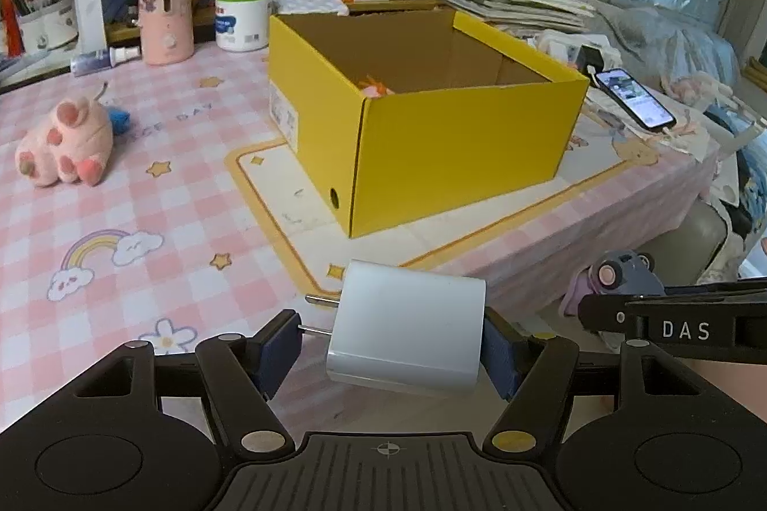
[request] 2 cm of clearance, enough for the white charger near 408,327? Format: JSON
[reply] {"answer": false}
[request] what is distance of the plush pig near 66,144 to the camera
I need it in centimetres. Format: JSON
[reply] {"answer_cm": 30.8}
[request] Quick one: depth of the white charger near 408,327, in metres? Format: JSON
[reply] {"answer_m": 0.133}
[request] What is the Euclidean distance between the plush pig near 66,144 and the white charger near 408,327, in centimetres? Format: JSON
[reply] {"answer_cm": 36.4}
